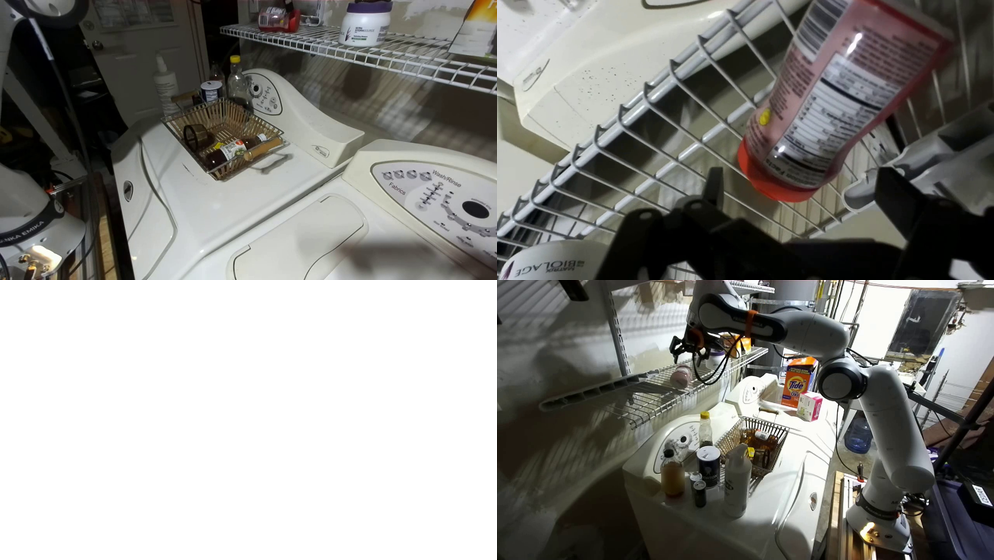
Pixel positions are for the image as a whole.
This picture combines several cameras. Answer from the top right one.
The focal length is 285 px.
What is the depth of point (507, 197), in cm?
47.3
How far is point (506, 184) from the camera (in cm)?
45.7
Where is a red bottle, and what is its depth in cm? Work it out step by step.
Position in the image: (831, 100)
Endpoints: (788, 48), (873, 127)
Size in the image = √((873 - 788)² + (127 - 48)²) = 116 px
True size ≈ 6.3 cm
Depth = focal length · true size / size in the image = 285 · 6.3 / 116 = 15.5 cm
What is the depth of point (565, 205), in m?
0.880
